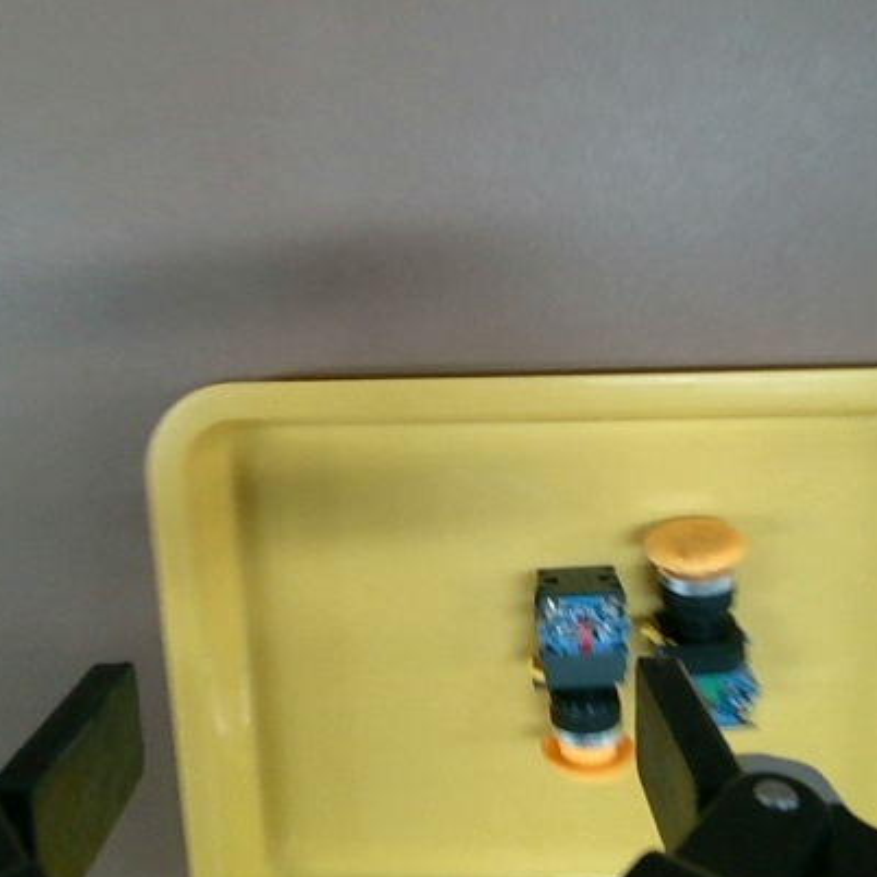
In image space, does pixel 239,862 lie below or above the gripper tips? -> Pixel 239,862 appears below the gripper tips in the image.
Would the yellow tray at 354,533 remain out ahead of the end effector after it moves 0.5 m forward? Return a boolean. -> False
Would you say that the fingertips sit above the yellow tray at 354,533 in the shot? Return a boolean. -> False.
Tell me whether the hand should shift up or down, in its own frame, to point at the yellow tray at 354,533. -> Move down.
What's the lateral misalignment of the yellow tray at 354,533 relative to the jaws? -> Probably 26 mm to the left.
